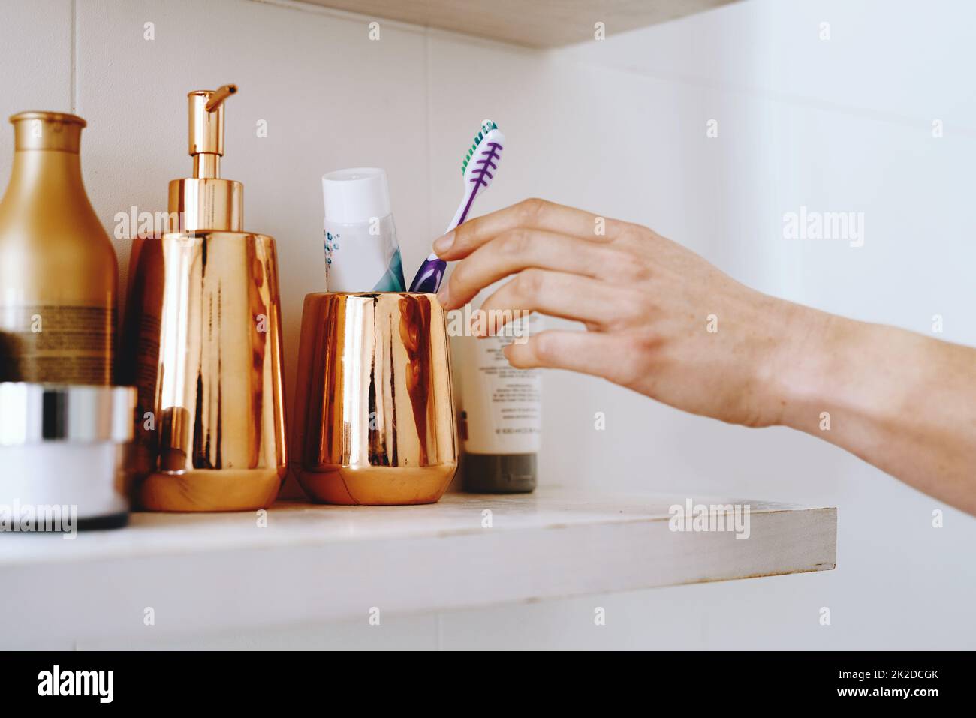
How far is the soap dispenser pump from where the picture was taken in cm? Format: JSON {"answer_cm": 63.9}
How far is the toothbrush from where the picture was taken in cm? Format: JSON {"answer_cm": 70.0}
How far is the pump nozzle located at 207,181 from where the picture was taken in cm? Format: JSON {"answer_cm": 65.8}
How far is the copper tumbler cup from where the picture was taken in cm? Format: JSON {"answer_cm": 67.6}
How far is the white plastic bottle located at 500,412 from where the picture was taken in cm? Format: JSON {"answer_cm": 77.8}
Does a 2 centimetres opening suffice to grasp the white plastic bottle located at 500,412 across its width? Format: JSON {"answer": false}
